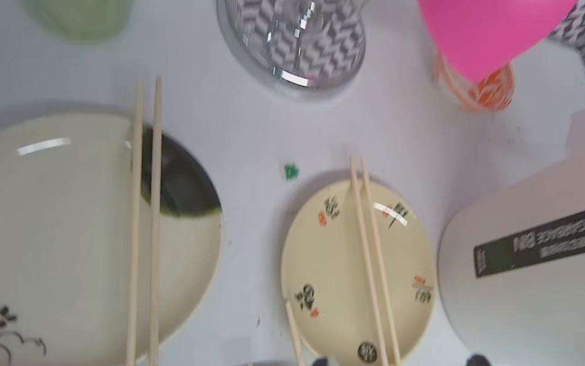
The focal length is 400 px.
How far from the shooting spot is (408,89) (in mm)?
462

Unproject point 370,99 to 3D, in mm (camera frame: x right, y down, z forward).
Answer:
(90, -87, 434)

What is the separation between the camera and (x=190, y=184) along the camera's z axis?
32.5 centimetres

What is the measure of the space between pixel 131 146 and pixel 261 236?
0.379 feet

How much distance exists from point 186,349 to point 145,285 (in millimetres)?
49

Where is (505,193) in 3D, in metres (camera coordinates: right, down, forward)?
(0.202, 0.010, 0.348)

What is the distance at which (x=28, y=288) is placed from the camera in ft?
0.925

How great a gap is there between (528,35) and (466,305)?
0.757ft

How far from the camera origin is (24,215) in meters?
0.291

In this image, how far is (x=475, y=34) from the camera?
241 mm

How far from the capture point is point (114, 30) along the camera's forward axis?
0.332 m

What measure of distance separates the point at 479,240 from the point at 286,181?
181 mm

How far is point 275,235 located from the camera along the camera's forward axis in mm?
350

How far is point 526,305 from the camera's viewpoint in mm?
288

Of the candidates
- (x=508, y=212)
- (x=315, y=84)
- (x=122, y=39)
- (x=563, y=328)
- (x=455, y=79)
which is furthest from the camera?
(x=455, y=79)

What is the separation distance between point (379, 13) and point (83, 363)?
1.403 ft

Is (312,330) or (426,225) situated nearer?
(312,330)

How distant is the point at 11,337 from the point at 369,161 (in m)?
0.290

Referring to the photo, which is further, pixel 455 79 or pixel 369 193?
pixel 455 79

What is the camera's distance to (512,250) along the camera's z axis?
0.301 meters

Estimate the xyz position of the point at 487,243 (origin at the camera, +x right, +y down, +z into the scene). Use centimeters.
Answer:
(17.3, 5.1, 33.0)

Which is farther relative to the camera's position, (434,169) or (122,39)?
(434,169)

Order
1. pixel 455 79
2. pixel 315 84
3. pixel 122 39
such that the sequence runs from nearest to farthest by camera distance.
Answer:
pixel 122 39, pixel 315 84, pixel 455 79
